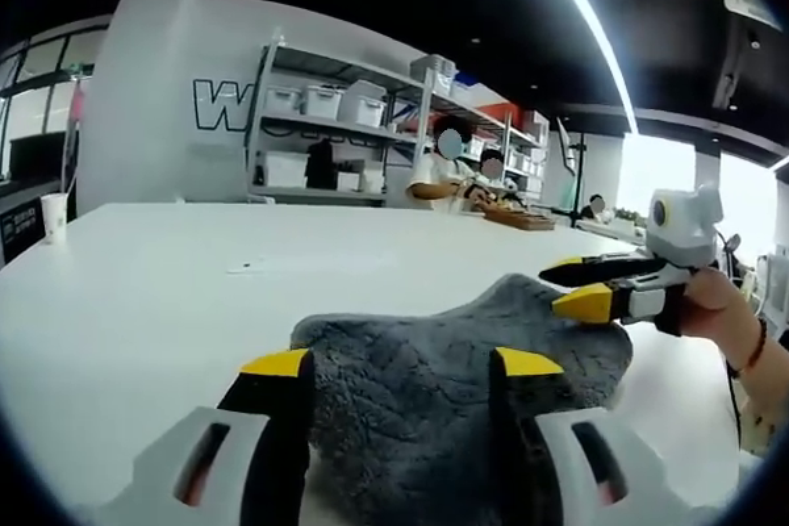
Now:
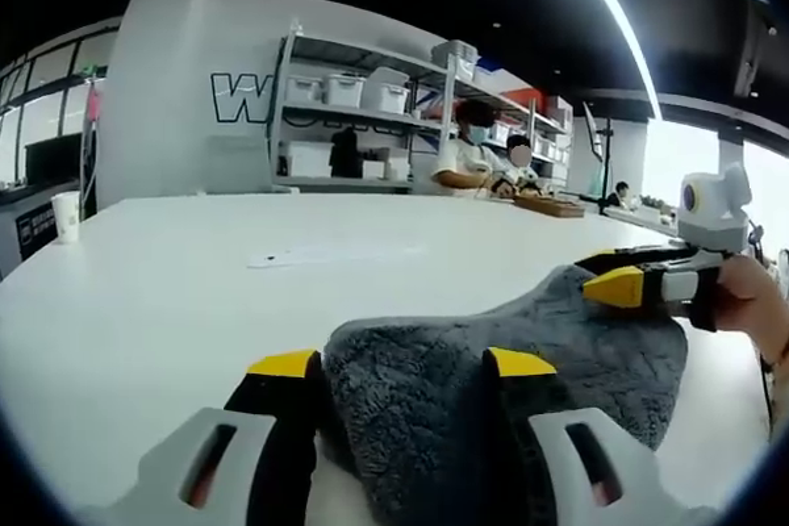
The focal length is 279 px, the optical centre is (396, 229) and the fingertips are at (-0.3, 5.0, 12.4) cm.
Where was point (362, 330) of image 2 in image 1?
[319, 322]
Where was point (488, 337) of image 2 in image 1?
[431, 334]
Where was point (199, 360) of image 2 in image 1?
[183, 358]
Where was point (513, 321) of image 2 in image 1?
[457, 322]
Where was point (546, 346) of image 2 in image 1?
[486, 344]
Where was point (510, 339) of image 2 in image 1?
[451, 337]
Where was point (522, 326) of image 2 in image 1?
[465, 327]
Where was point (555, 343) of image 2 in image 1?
[494, 342]
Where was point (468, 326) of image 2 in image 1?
[412, 324]
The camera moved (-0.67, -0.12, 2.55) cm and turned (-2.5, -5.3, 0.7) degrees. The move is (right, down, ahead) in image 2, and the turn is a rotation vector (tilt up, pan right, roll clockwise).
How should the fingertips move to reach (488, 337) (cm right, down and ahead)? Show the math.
Match in image 1: (431, 334)
Lens distortion: too large to triangulate
Depth by eye ≈ 13.9 cm
Right of the camera ≈ 5.0 cm
Down from the camera ≈ 5.9 cm
From the fingertips = (right, down, depth) - fingertips = (5.0, 5.9, 13.9) - (-0.3, 5.0, 12.4) = (5.3, 0.9, 1.5) cm
Between the fingers? no
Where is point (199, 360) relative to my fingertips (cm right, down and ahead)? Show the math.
Match in image 1: (183, 358)
Lens distortion: too large to triangulate
Depth by eye ≈ 14.0 cm
Right of the camera ≈ -13.6 cm
Down from the camera ≈ 9.1 cm
From the fingertips = (right, down, depth) - fingertips = (-13.6, 9.1, 14.0) - (-0.3, 5.0, 12.4) = (-13.3, 4.1, 1.6) cm
Between the fingers? no
